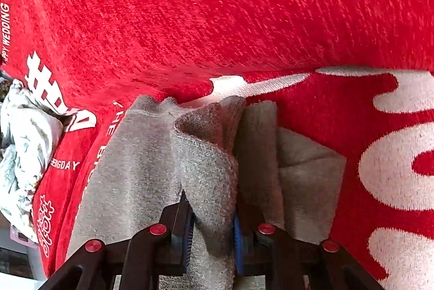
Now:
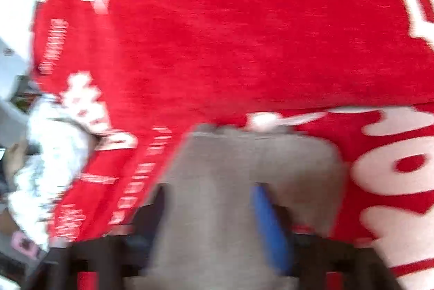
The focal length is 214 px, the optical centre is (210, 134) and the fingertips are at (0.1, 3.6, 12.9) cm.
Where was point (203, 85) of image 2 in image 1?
[134, 48]
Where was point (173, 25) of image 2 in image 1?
out of view
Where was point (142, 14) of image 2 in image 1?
out of view
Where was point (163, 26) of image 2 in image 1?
out of view
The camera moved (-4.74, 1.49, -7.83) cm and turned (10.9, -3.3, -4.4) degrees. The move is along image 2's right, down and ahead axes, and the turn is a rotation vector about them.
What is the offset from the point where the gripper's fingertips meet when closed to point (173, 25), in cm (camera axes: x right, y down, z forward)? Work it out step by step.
Same point in image 1: out of view, so can't triangulate
Depth by eye ≈ 24.7 cm
Right of the camera ≈ -4.8 cm
Down from the camera ≈ -13.9 cm
From the fingertips = (right, down, depth) - fingertips = (-4.8, -13.9, 24.7) - (0.1, 3.6, 12.9) = (-4.9, -17.5, 11.8) cm
Between the fingers? no
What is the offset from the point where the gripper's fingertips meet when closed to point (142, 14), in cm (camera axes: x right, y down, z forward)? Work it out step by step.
Same point in image 1: out of view, so can't triangulate
Depth by eye ≈ 26.1 cm
Right of the camera ≈ -9.8 cm
Down from the camera ≈ -17.1 cm
From the fingertips = (right, down, depth) - fingertips = (-9.8, -17.1, 26.1) - (0.1, 3.6, 12.9) = (-9.9, -20.7, 13.2) cm
Between the fingers? no
